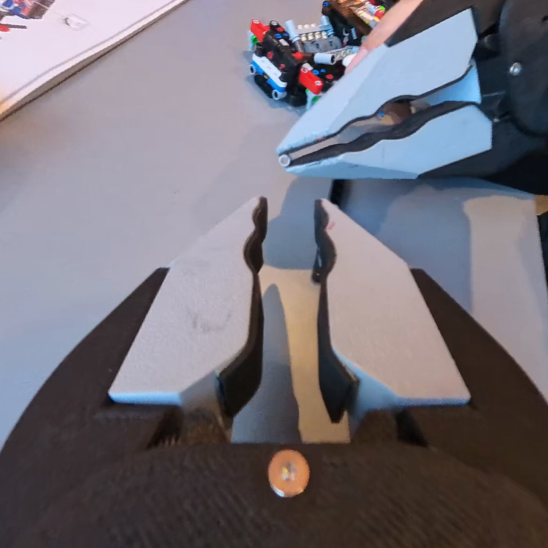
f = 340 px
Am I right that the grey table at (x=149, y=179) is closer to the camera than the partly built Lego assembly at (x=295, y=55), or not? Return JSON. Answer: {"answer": true}
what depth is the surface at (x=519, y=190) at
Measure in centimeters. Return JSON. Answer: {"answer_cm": 29}
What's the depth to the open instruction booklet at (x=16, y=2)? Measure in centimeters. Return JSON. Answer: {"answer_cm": 23}
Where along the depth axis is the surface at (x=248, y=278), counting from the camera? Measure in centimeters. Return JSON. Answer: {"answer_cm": 9}
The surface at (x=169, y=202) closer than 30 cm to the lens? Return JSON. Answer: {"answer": true}
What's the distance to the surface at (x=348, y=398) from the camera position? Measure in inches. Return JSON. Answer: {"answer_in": 3}
